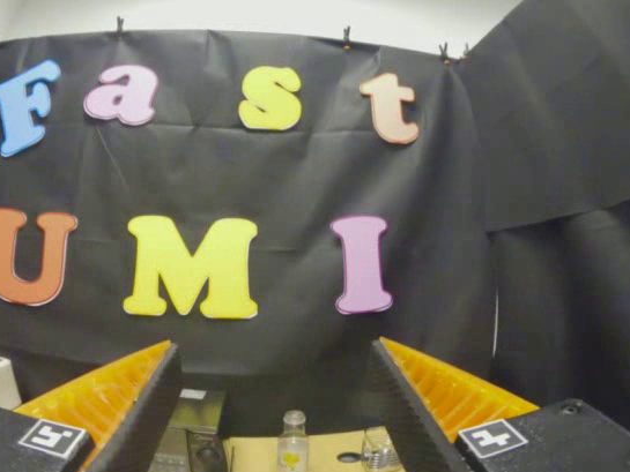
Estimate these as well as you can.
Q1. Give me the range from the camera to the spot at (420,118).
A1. 1.146 meters.

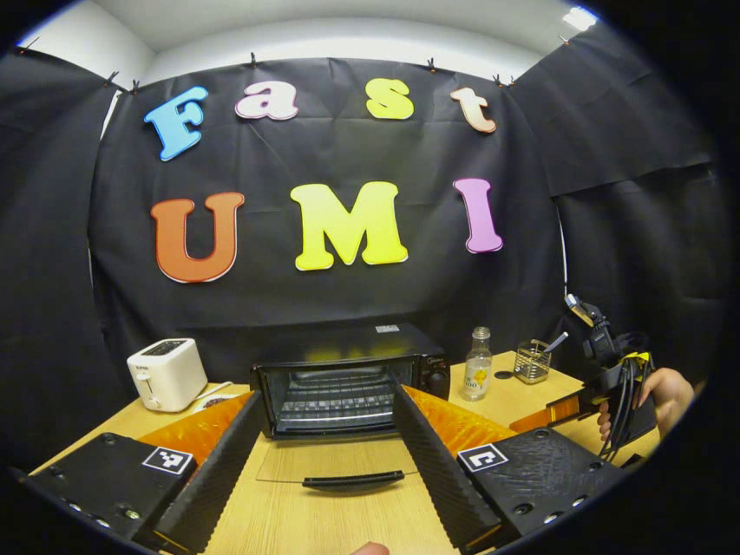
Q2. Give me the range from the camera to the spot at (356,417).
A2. 0.455 meters.

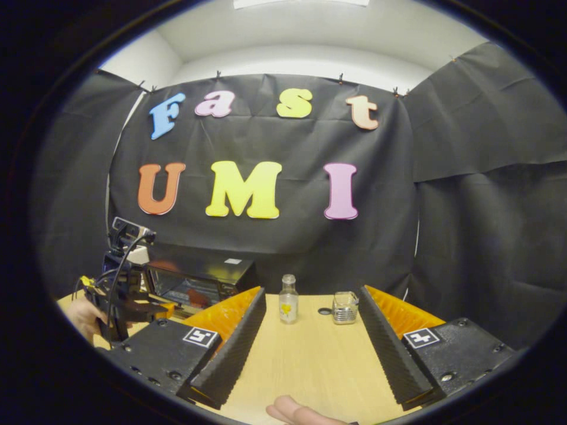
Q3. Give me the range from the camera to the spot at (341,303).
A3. 0.532 meters.

